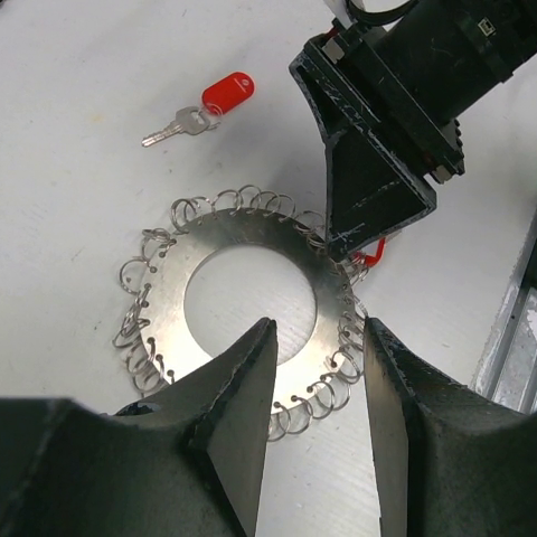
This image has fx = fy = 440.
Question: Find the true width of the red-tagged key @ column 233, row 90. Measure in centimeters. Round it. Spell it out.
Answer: two centimetres

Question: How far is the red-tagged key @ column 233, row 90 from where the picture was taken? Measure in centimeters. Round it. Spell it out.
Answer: thirty-four centimetres

